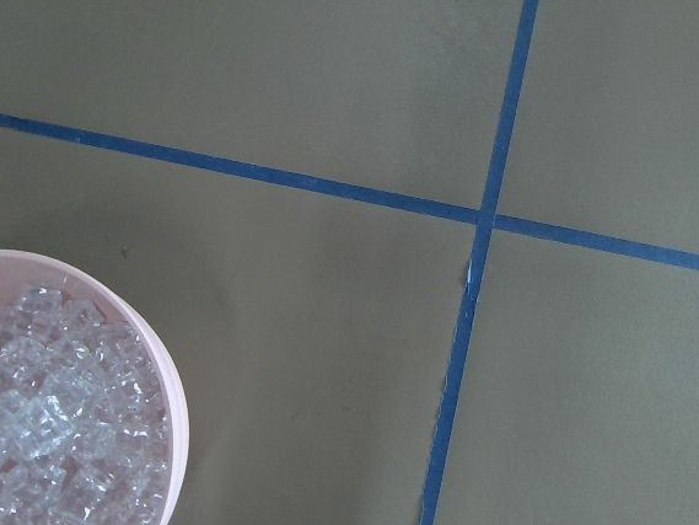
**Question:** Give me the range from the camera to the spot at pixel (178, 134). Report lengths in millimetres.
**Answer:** 400

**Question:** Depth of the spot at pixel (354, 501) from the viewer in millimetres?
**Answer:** 354

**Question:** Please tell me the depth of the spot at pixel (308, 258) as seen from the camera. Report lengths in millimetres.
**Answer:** 379

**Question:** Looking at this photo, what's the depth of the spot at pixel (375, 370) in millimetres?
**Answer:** 365

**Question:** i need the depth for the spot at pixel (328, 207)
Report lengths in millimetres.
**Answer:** 384

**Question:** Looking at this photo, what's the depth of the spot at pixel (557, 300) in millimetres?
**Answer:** 362

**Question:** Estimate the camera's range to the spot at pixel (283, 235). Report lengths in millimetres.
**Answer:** 383

